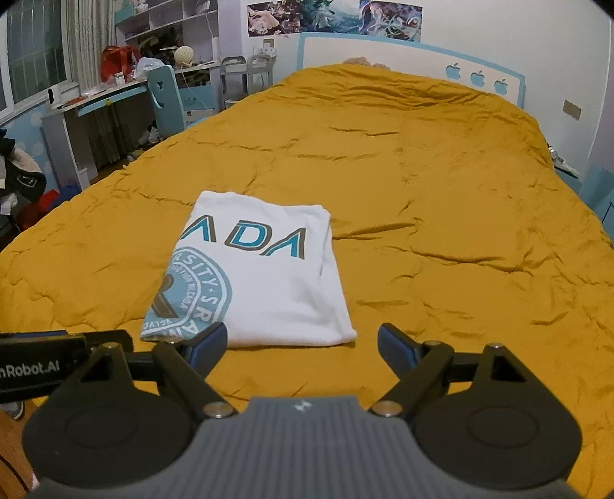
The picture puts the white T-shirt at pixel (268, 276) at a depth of 43.6 cm.
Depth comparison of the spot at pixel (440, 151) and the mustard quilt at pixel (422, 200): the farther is the spot at pixel (440, 151).
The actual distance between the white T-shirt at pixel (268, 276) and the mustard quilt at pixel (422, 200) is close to 43.8 cm.
